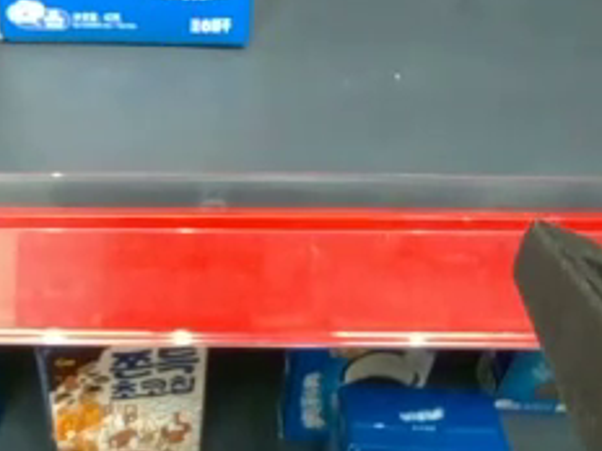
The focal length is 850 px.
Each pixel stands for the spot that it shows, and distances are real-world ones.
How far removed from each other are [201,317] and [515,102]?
0.119m

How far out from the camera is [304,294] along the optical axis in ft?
0.795

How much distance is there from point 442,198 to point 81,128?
10.4cm

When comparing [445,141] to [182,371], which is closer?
[445,141]

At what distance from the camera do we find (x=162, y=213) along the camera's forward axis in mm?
228

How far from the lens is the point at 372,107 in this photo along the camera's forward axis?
27.1 cm

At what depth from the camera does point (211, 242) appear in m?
0.230

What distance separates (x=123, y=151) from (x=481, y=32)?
0.138 metres

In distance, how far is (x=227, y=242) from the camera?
9.08 inches

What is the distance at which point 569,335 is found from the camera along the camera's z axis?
12.1 centimetres

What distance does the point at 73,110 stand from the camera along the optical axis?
25.1 cm

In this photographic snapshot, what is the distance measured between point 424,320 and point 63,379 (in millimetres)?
310

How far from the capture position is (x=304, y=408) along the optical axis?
0.605 meters

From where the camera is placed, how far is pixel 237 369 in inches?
25.84

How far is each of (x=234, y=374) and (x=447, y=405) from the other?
0.176 metres

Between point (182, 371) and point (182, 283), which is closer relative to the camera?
point (182, 283)

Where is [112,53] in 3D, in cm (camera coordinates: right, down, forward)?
(-6.2, -5.7, 27.6)

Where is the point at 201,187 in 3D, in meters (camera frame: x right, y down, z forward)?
(-0.028, -0.010, 0.234)

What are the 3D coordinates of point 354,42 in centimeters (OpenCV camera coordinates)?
(1.6, -6.1, 29.8)

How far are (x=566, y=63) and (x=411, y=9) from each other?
0.055m
